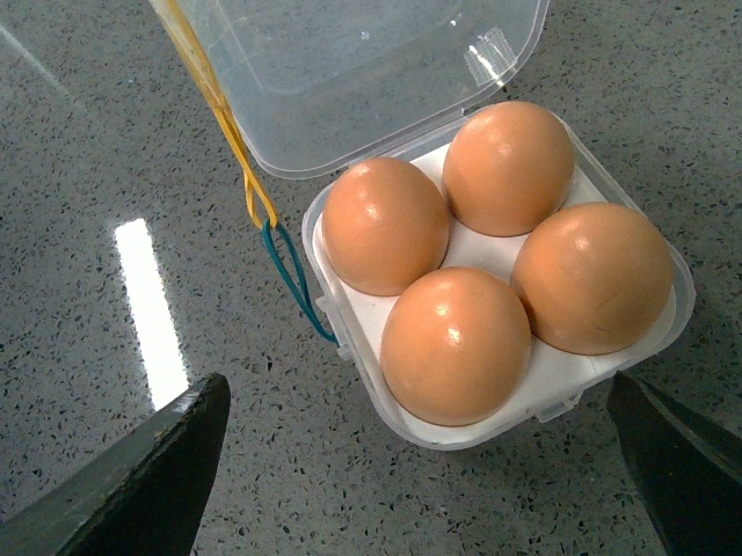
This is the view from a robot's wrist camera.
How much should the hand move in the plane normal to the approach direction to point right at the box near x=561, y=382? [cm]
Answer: Shift 4.7 cm right and 2.2 cm down.
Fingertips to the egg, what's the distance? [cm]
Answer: 2.3 cm.
